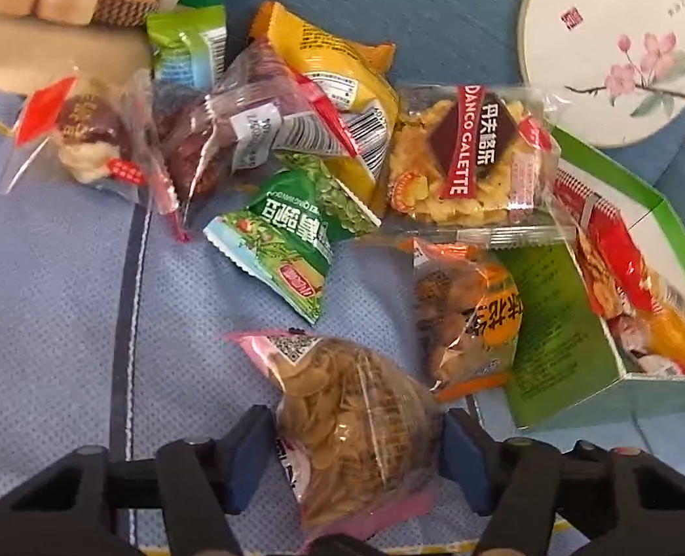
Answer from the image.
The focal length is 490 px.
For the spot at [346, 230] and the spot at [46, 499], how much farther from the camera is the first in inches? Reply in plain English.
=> Relative to the camera, the spot at [346, 230] is deeper than the spot at [46, 499] by 5.4 in.
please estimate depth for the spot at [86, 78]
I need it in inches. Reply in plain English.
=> The spot at [86, 78] sits 6.0 in from the camera.
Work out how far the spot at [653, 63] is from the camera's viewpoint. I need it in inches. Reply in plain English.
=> From the viewpoint of this photo, the spot at [653, 63] is 11.8 in away.
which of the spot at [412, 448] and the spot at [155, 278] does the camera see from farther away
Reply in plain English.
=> Of the spot at [412, 448] and the spot at [155, 278], the camera is farther from the spot at [155, 278].
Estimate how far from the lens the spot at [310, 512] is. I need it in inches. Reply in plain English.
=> From the lens, the spot at [310, 512] is about 4.9 in away.
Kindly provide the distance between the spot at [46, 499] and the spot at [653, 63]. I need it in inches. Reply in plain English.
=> The estimated distance from the spot at [653, 63] to the spot at [46, 499] is 17.2 in.
